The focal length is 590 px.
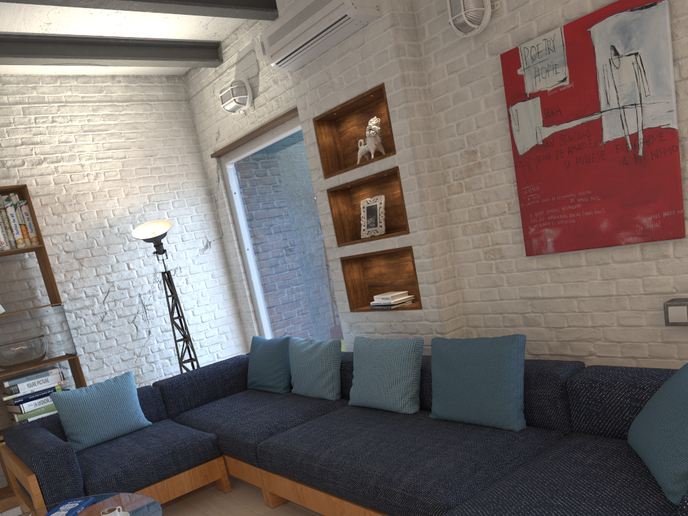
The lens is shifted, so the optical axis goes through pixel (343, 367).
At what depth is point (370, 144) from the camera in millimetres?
3432

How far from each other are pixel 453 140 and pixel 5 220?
10.3 feet

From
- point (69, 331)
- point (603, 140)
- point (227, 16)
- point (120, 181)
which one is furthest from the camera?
point (120, 181)

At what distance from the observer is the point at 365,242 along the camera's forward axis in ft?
12.0

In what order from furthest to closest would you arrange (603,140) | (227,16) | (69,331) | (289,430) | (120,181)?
(120,181), (69,331), (227,16), (289,430), (603,140)

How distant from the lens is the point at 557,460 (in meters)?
2.20

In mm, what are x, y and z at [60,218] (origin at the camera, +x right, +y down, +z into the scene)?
(-2236, -1173, 4626)

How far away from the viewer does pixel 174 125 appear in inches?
202

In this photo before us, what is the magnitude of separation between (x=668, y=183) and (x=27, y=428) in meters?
3.63

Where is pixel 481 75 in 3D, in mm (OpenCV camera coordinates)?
(678, -1439, 2890)

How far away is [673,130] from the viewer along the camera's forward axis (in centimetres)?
228

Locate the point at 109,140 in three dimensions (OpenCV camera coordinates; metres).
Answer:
(-1.93, -1.86, 4.82)

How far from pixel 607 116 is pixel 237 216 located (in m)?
3.43

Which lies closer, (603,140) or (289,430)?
(603,140)

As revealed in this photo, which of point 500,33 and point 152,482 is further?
point 152,482

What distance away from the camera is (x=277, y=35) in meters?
3.42

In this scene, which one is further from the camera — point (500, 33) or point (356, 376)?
point (356, 376)

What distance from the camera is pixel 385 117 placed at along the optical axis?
11.3 feet

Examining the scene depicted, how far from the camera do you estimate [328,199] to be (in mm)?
3813

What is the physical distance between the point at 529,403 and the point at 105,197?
388 centimetres

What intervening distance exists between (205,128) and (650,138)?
12.7 ft

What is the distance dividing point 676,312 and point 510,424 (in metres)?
0.81

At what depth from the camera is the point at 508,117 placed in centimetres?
281
